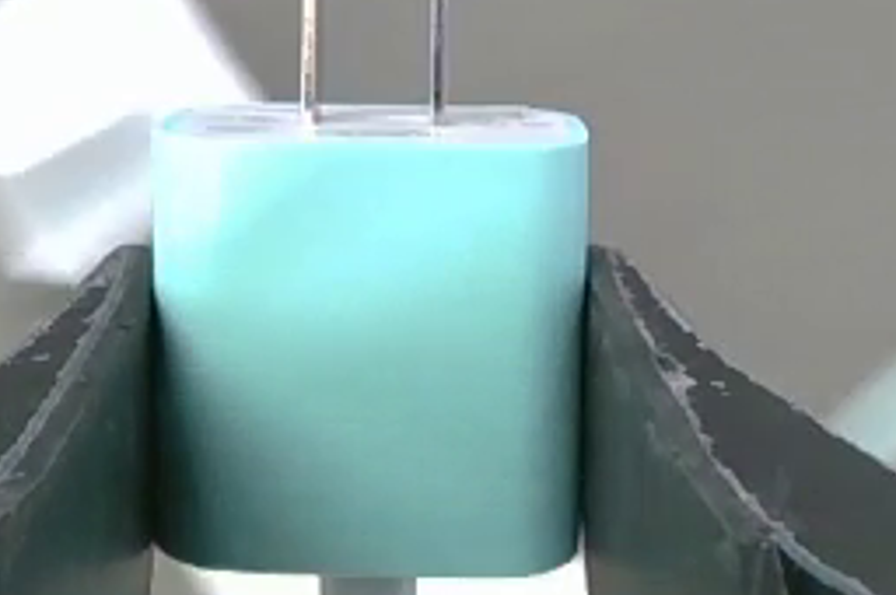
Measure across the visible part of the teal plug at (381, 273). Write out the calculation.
Physical span: about 4.0 cm
Endpoints: (155, 273), (582, 273)
Span in the image = 582 - 155 = 427 px
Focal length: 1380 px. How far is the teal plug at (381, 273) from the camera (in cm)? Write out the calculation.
Distance = focal length * physical span / span in the image = 1380 * 4.0 / 427 = 12.9 cm
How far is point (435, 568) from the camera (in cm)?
12.7
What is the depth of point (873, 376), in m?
0.401
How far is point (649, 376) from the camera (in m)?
0.107
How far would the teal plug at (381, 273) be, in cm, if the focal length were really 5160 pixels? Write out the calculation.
Distance = focal length * physical span / span in the image = 5160 * 4.0 / 427 = 48.3 cm
